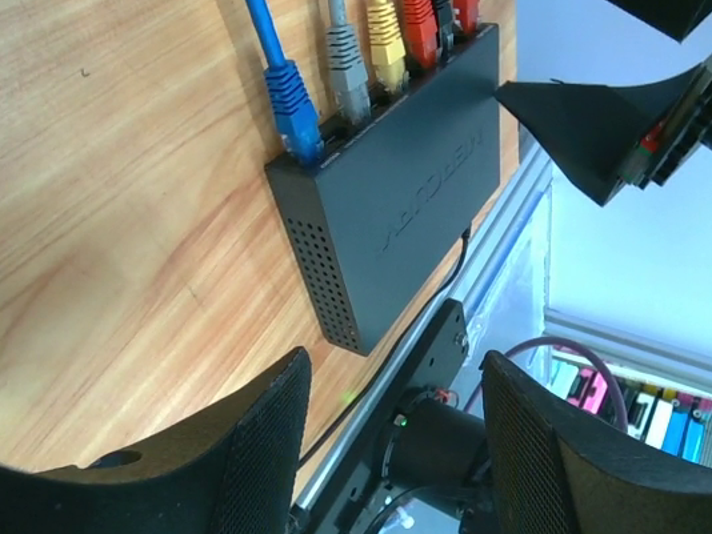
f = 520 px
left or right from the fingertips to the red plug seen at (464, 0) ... right
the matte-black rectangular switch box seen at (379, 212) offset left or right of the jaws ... left by 0.007 m
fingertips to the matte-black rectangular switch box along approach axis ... 0.089 m
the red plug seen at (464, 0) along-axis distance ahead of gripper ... 0.193 m
